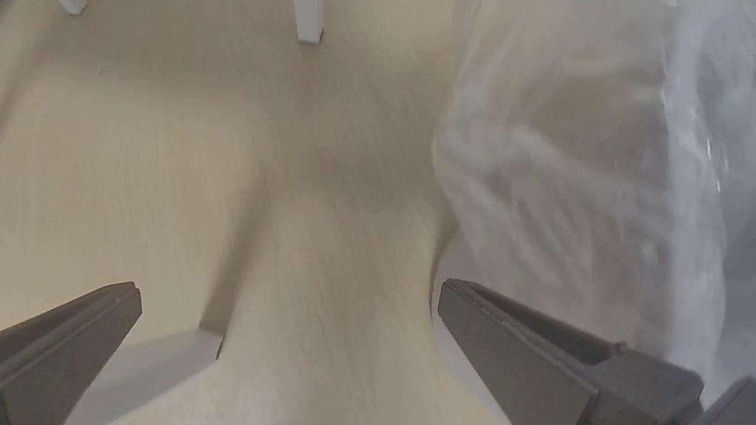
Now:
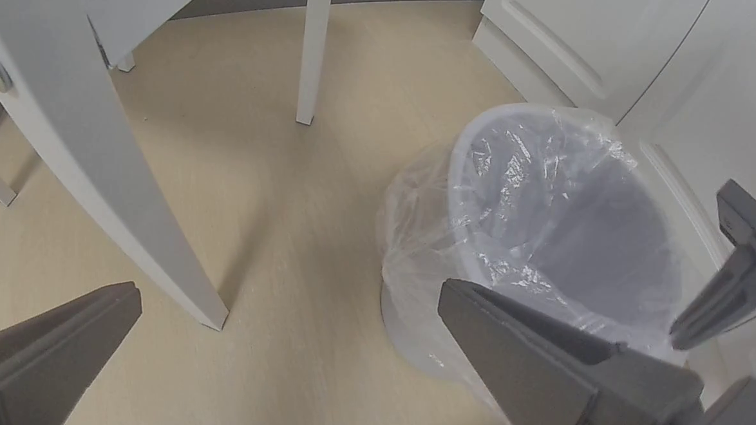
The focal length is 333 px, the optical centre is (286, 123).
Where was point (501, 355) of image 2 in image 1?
on the gripper
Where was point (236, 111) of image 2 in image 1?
[214, 39]
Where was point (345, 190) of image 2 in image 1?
[378, 136]
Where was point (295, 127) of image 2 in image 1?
[299, 49]
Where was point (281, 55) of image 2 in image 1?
out of view
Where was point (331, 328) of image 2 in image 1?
[368, 349]
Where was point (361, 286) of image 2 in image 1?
[409, 285]
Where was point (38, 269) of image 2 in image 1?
[5, 287]
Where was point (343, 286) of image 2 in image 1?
[383, 286]
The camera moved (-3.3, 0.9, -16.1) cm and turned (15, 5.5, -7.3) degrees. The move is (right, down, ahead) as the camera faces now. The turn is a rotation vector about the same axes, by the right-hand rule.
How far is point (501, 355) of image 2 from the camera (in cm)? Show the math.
Match in image 1: it moves with the camera, so can't triangulate
Depth by eye ≈ 5.8 cm
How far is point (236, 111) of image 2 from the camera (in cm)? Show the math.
Match in image 1: (214, 39)
Lens distortion: small
Without the rotation = (214, 39) rotated by (-15, -5.5, 7.3) degrees = (189, 116)
Disparity in x = 189 - 236 = -47 px
Pixels from centre = 189 - 286 = -97 px
Depth = (focal length · move right - pixels from centre · move ahead) / disparity = (333 · (-3.3) - (-97) · (-16.1)) / (-47) = (-1098.9 - 1561.7) / (-47) = -2660.6 / (-47) = 56.6 cm
